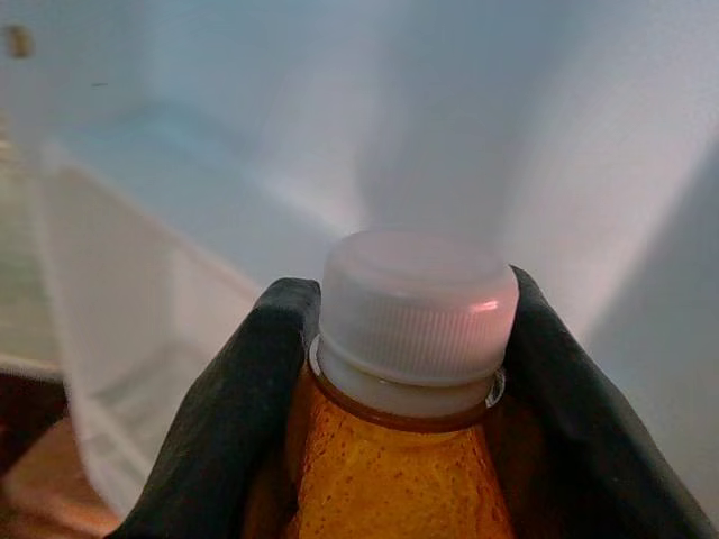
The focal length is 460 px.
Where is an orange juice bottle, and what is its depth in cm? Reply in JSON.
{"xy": [418, 314], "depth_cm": 6.0}
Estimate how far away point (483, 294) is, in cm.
6.2
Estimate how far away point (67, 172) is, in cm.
23.8
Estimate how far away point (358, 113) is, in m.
0.188
